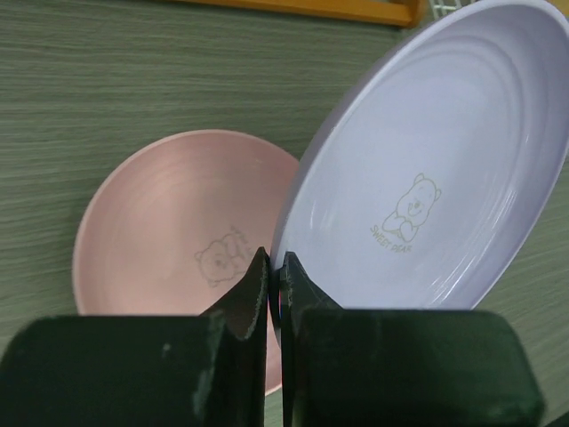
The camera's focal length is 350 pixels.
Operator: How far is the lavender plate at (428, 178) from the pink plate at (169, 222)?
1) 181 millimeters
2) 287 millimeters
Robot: 1)
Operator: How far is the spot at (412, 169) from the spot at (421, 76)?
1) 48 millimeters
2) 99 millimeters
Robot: 1)
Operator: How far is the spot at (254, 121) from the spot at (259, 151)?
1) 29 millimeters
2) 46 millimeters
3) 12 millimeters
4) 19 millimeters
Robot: 2)
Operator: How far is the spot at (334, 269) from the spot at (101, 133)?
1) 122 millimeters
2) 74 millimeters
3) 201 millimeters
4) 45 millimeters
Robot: 3)
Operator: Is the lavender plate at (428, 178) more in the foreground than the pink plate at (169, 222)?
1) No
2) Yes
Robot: 2)
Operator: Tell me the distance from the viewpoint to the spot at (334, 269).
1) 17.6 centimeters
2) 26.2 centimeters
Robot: 1)
